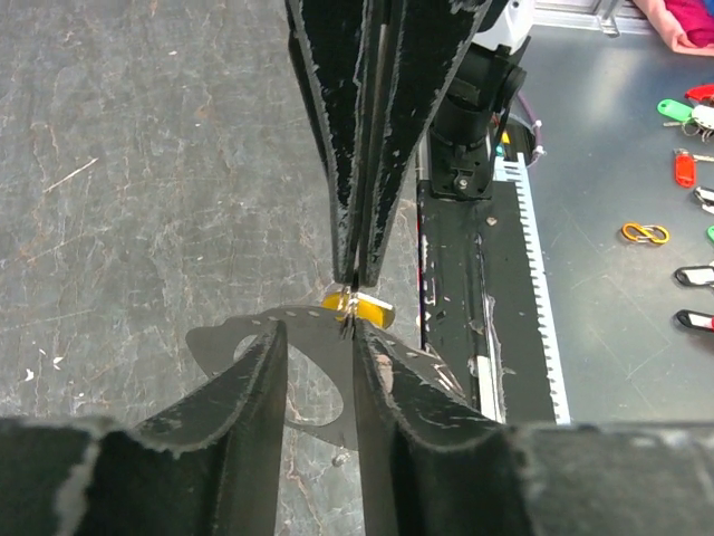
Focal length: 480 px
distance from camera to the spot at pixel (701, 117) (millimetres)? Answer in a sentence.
From the lens, the spot at pixel (701, 117) is about 644 mm away.
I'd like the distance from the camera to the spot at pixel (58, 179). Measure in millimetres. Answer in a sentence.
In camera coordinates, the spot at pixel (58, 179) has a depth of 511 mm.
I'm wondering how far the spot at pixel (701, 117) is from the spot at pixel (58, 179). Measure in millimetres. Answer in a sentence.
In the real scene, the spot at pixel (58, 179) and the spot at pixel (701, 117) are separated by 788 mm, point to point.
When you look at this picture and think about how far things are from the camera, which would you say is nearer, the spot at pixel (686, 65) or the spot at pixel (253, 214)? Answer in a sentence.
Of the spot at pixel (686, 65) and the spot at pixel (253, 214), nearest the camera position is the spot at pixel (253, 214).
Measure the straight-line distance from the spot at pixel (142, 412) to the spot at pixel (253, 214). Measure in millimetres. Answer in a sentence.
The straight-line distance between the spot at pixel (142, 412) and the spot at pixel (253, 214) is 226 mm.
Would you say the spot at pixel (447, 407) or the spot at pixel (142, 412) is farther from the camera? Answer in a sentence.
Depth comparison of the spot at pixel (447, 407) and the spot at pixel (142, 412): the farther is the spot at pixel (142, 412).
